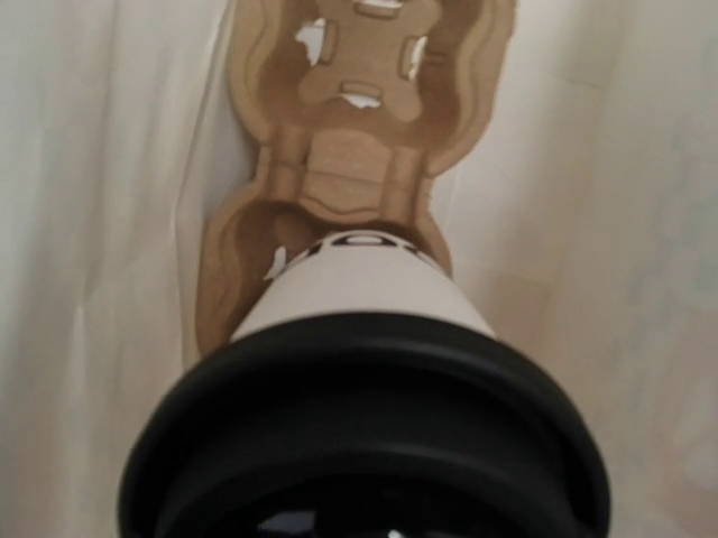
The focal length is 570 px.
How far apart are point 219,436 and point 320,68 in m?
0.208

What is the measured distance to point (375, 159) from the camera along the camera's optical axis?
252mm

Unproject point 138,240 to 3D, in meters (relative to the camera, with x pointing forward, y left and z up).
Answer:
(0.270, 0.105, 0.014)

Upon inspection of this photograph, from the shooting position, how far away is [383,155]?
0.252 meters

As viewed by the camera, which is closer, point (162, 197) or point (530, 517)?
point (530, 517)

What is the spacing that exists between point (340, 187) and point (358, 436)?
18.6cm

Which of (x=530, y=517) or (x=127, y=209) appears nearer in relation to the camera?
(x=530, y=517)

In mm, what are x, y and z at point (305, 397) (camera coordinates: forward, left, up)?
(89, 8, -20)

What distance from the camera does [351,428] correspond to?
0.081m

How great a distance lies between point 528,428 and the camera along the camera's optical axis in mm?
97

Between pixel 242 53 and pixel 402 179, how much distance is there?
0.305 feet

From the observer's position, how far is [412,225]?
0.259 meters

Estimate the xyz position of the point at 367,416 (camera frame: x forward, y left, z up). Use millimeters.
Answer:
(83, -2, -22)

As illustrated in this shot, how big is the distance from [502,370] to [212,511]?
5.2 cm

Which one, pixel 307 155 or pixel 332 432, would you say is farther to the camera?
pixel 307 155

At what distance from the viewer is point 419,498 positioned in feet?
0.265

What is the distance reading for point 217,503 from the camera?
0.271ft

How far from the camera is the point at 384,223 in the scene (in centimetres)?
25.9

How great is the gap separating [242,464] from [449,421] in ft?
0.105

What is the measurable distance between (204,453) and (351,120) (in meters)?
0.195

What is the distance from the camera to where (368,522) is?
78mm
